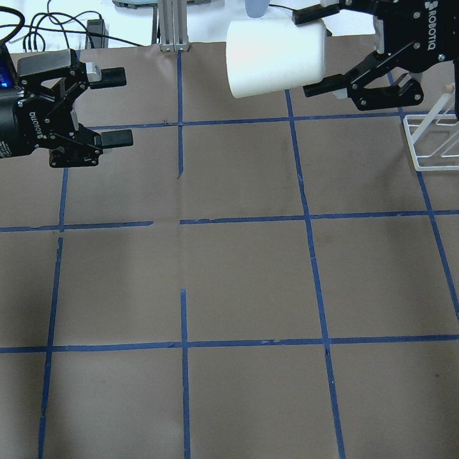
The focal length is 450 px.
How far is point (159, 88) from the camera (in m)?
1.032
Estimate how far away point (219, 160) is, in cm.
94.1
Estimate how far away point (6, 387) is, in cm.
77.1
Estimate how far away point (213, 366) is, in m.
0.768
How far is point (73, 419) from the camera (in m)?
0.745
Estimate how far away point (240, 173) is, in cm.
92.0
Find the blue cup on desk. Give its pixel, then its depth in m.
(254, 8), 1.179 m
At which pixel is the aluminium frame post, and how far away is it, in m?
(173, 14), 0.971 m
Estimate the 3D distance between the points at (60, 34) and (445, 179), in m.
0.984
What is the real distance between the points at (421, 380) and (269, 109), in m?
0.604
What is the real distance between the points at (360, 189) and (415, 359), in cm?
33.2
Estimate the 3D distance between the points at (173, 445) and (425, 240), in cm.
58.9
